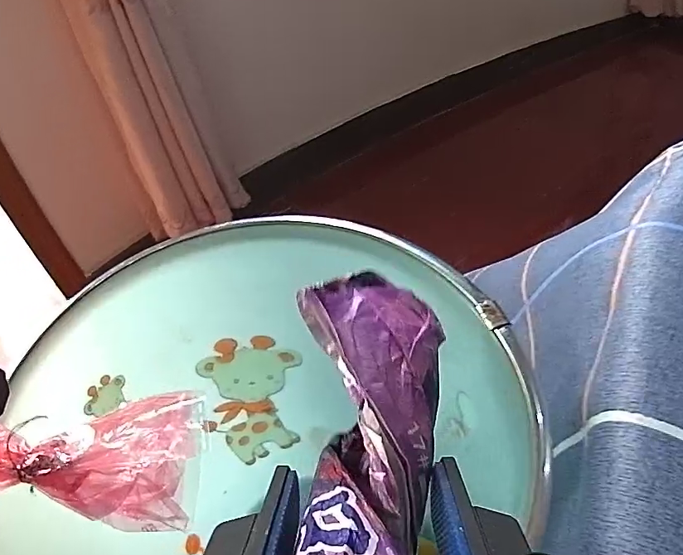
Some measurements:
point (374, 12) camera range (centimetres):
120
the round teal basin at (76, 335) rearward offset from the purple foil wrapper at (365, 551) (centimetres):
14
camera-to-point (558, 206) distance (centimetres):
116
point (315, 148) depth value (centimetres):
130
